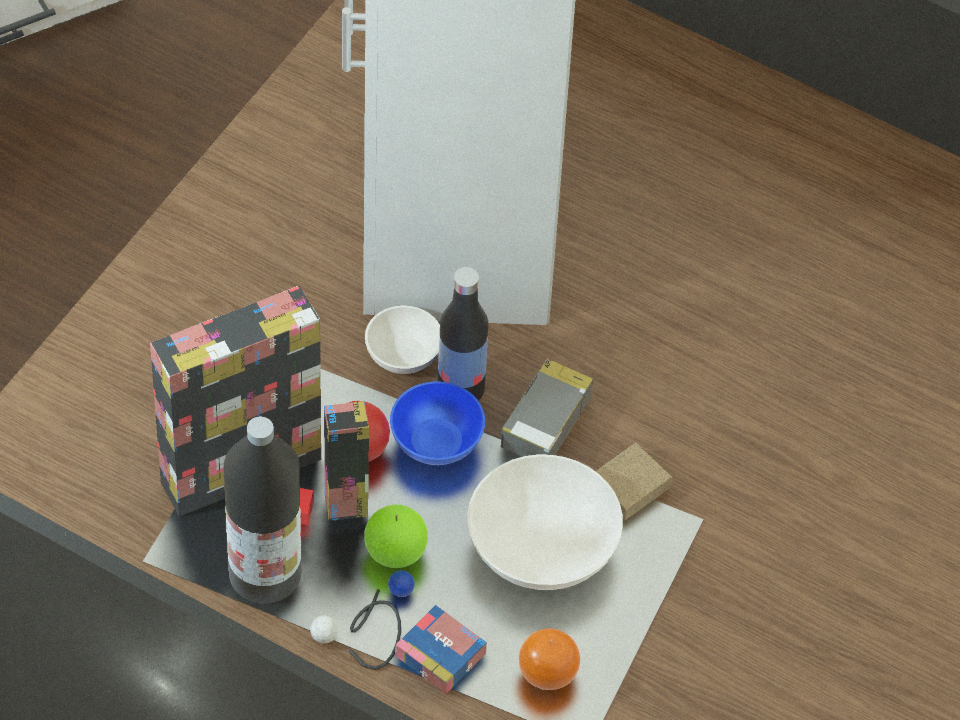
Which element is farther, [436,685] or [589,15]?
[589,15]

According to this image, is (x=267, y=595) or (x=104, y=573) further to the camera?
(x=267, y=595)

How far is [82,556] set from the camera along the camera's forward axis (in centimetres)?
364.0

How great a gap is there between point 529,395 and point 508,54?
0.51 metres

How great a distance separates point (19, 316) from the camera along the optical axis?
17.830ft

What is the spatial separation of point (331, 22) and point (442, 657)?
1033 millimetres

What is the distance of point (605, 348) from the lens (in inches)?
175.40

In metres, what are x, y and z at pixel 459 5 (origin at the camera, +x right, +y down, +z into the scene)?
(-0.023, -0.404, 3.979)

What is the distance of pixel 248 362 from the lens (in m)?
4.10

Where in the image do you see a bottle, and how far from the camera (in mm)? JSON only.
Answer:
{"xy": [263, 514], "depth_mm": 4055}

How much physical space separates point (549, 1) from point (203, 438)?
2.231 ft

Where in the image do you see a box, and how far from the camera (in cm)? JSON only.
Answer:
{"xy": [346, 460], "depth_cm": 418.4}

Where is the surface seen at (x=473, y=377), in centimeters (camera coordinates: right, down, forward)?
(-0.8, 2.2, 435.0)

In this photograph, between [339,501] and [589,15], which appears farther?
[589,15]

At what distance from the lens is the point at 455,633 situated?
4.17m

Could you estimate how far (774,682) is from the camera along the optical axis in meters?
4.17

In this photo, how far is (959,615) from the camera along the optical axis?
423.8 cm

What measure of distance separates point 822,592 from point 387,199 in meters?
0.72

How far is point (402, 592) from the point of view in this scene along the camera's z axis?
4.21m
